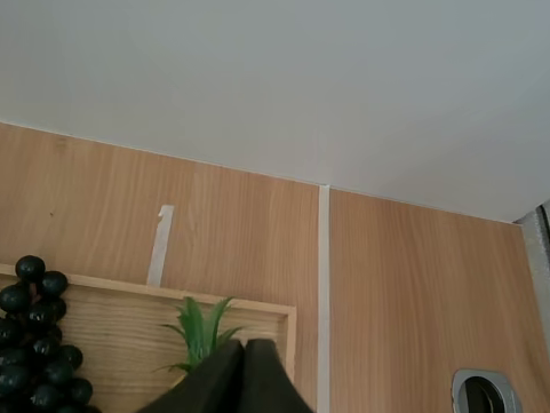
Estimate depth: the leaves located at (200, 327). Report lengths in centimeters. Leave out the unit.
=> 33.8
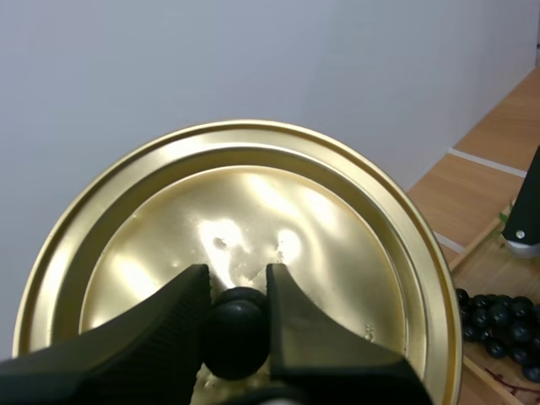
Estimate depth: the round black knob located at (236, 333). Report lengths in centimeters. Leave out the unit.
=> 11.1
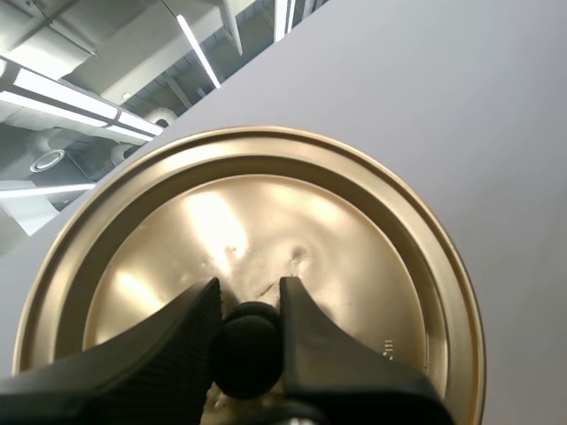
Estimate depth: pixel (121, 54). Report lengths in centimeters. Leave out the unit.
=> 254.8
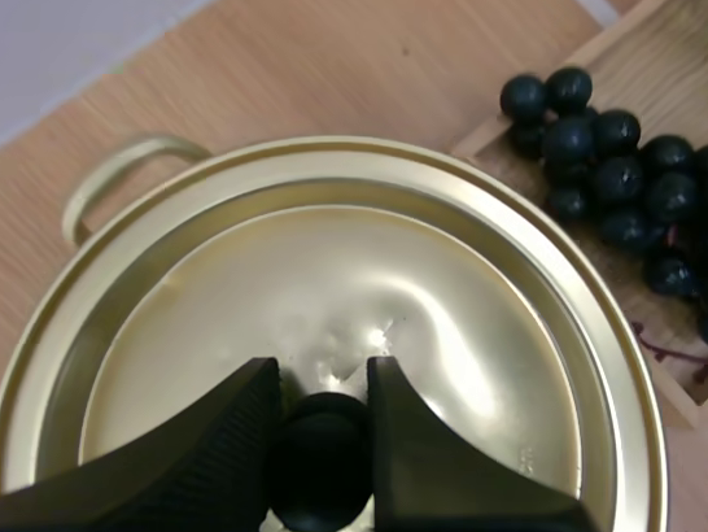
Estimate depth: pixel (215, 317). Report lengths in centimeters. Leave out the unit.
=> 15.6
